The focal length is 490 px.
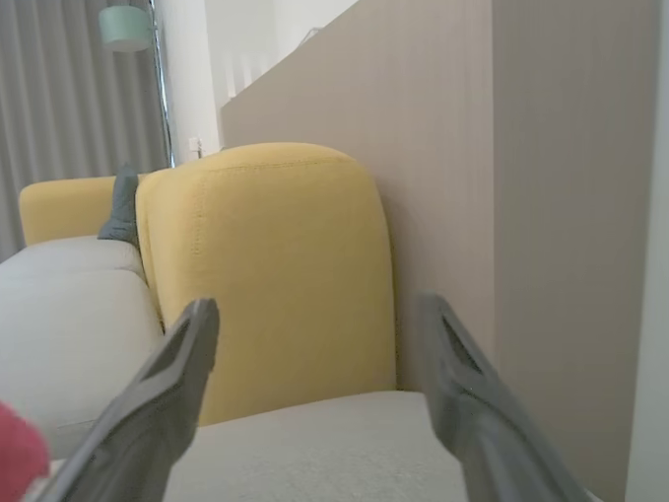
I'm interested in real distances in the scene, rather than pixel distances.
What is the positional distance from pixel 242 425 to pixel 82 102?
140.54 inches

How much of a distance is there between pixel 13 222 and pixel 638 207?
12.305 feet

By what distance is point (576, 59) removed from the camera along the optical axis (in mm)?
566

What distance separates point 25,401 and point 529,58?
0.756 metres

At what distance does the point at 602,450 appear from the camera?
67.5 cm

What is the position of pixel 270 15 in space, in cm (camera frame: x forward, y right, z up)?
(189.1, -24.9, 90.7)

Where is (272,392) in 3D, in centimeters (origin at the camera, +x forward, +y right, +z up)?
(64.8, -8.5, -19.2)

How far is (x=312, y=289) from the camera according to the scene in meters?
0.648

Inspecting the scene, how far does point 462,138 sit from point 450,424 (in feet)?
1.753

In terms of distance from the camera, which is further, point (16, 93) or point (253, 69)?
point (16, 93)

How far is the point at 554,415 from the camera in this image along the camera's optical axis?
0.623 m

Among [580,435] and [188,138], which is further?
[188,138]

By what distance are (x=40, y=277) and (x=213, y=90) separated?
923 mm

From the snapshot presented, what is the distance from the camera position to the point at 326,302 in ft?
2.162

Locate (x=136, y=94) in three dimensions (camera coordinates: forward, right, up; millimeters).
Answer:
(3527, -1455, 1150)

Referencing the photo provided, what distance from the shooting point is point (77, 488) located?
0.202ft

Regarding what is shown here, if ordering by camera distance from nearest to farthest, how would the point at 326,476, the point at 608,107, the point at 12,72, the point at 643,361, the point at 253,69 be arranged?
the point at 326,476
the point at 608,107
the point at 643,361
the point at 253,69
the point at 12,72

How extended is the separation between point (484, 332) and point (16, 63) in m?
3.775

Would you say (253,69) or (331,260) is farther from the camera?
(253,69)

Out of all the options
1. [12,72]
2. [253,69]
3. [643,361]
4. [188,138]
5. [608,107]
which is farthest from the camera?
[12,72]

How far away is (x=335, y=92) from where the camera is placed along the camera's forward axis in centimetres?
88.2

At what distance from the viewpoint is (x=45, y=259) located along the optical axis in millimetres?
1888

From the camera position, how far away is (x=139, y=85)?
353.1 centimetres
